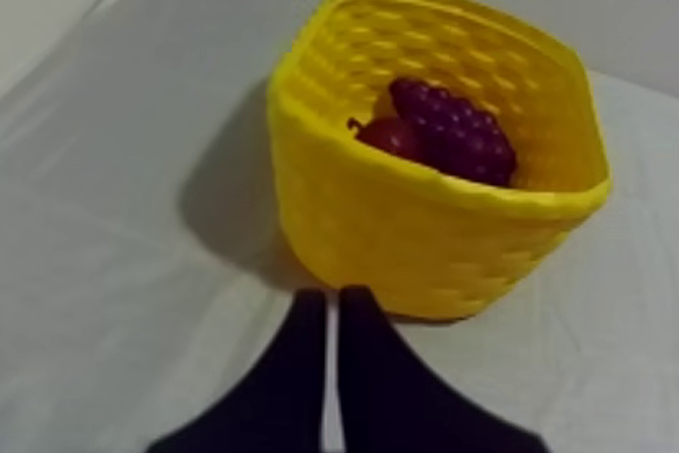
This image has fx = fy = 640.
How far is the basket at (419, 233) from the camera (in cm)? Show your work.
Actual span ≈ 17.7 cm
Edge pixels: (269, 82), (580, 223)
Span in pixels = √((580 − 269)² + (223 − 82)²) = 341 px
Distance from the camera = focal length × actual span / span in pixels = 640 × 17.7 / 341 = 33.2 cm
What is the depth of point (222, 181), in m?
0.43
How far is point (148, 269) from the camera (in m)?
0.36
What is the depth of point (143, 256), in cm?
37.1
